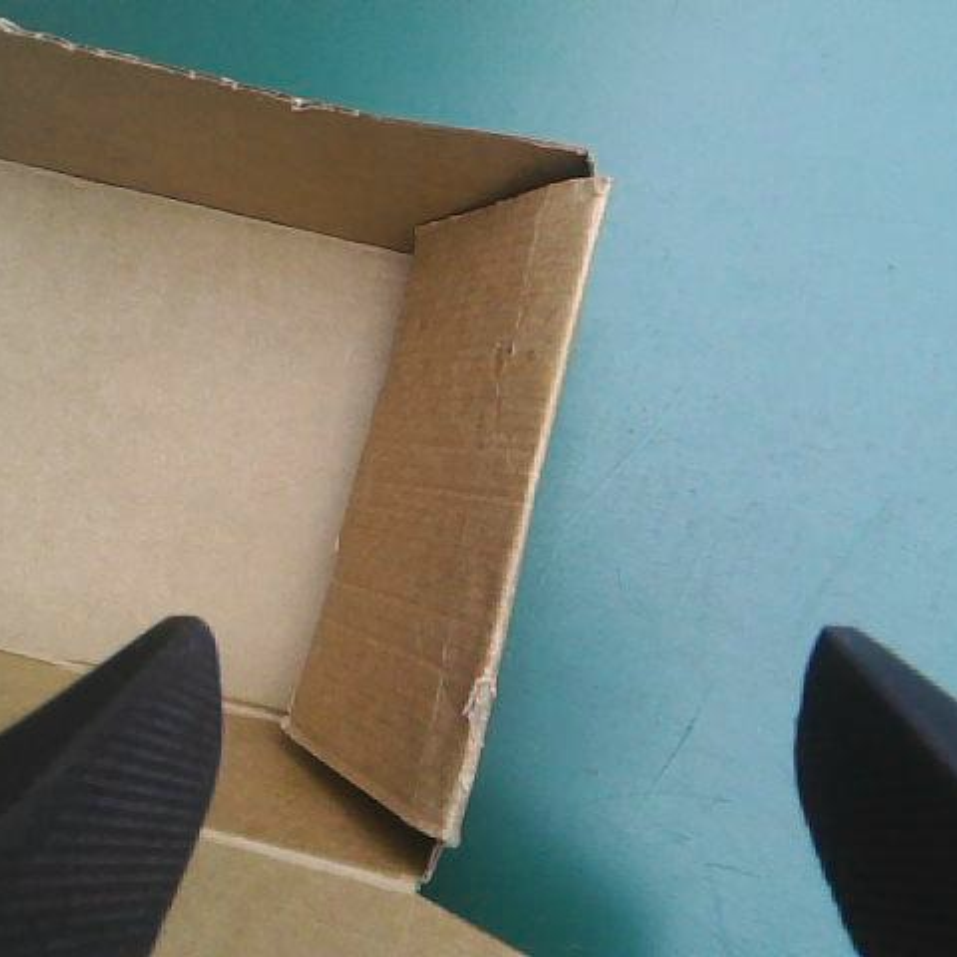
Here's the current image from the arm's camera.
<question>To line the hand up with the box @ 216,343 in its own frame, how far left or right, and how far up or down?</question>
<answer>left by 10.7cm / down by 2.6cm</answer>
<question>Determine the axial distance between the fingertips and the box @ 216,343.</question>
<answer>25.1cm</answer>
